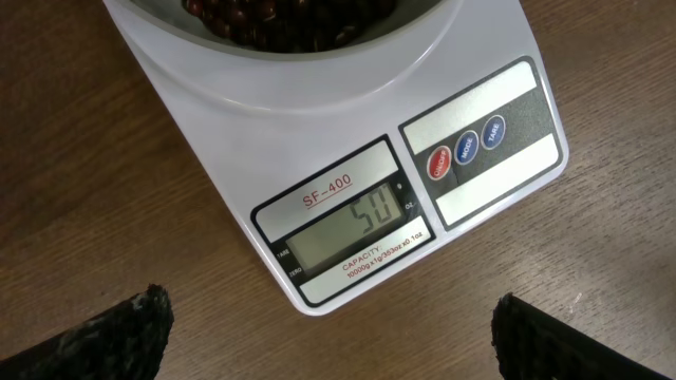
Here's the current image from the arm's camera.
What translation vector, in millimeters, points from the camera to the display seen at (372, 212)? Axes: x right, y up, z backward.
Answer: (15, -10, -154)
